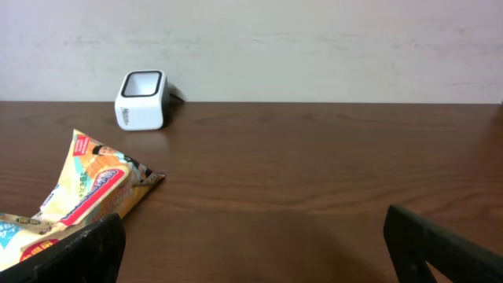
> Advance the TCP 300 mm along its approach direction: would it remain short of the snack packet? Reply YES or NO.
NO
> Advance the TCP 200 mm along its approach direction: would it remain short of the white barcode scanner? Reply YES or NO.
YES
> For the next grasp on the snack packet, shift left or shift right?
left
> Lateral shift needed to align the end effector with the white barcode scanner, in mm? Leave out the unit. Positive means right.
-198
